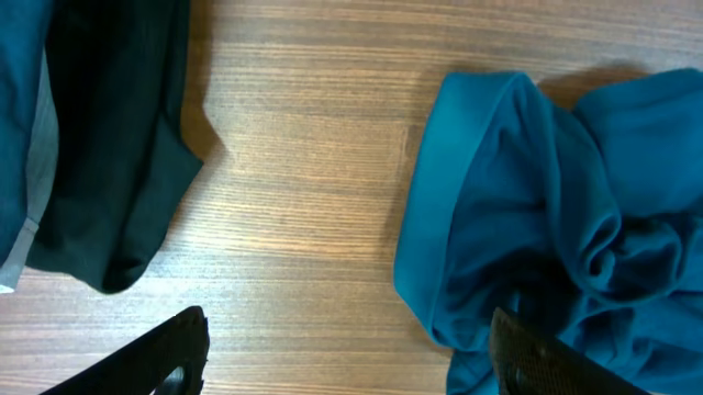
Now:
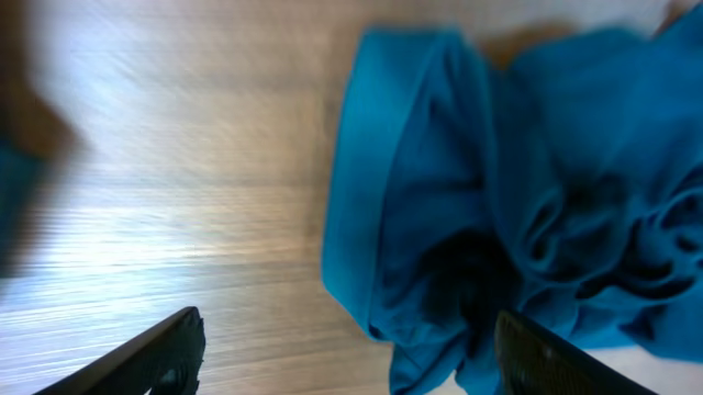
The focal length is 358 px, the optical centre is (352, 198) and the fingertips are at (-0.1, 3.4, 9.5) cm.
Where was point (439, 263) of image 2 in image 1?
[500, 276]
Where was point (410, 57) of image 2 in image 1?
[484, 94]
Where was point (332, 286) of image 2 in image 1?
[401, 288]
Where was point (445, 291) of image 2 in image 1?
[507, 304]
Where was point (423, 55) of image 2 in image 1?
[496, 92]
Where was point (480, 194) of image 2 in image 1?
[542, 216]
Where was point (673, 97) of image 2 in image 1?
out of view
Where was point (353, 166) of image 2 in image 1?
[428, 183]
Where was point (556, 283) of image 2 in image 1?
[615, 303]
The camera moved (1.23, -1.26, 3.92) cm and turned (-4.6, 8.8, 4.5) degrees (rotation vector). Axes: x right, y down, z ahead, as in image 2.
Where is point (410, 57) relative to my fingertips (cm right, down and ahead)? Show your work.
Match in image 1: (484, 94)
Lens distortion: small
Without the rotation = (484, 94) rotated by (4.6, -8.8, -4.5) degrees = (418, 59)
Shift in x = 418 - 410 = 8 px, too small to triangulate
Depth ≈ 18.3 cm
Right of the camera = (x - centre x) × depth / focal length = (410 - 352) × 18.3 / 358 = 3.0 cm
Down from the camera = (y - centre y) × depth / focal length = (57 - 198) × 18.3 / 358 = -7.2 cm
From the fingertips = (right, down, depth) - fingertips = (3.0, -7.2, 18.3) - (-0.1, 3.4, 9.5) = (3.1, -10.6, 8.8) cm
Between the fingers? no
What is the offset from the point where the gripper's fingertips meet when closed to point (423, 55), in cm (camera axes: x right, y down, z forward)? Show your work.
Match in image 1: (496, 92)
Lens distortion: small
Without the rotation = (496, 92) rotated by (4.6, -8.8, -4.5) degrees = (429, 57)
Shift in x = 429 - 423 = 6 px, too small to triangulate
Depth ≈ 18.3 cm
Right of the camera = (x - centre x) × depth / focal length = (423 - 352) × 18.3 / 358 = 3.6 cm
Down from the camera = (y - centre y) × depth / focal length = (55 - 198) × 18.3 / 358 = -7.3 cm
From the fingertips = (right, down, depth) - fingertips = (3.6, -7.3, 18.3) - (-0.1, 3.4, 9.5) = (3.7, -10.7, 8.8) cm
Between the fingers? no
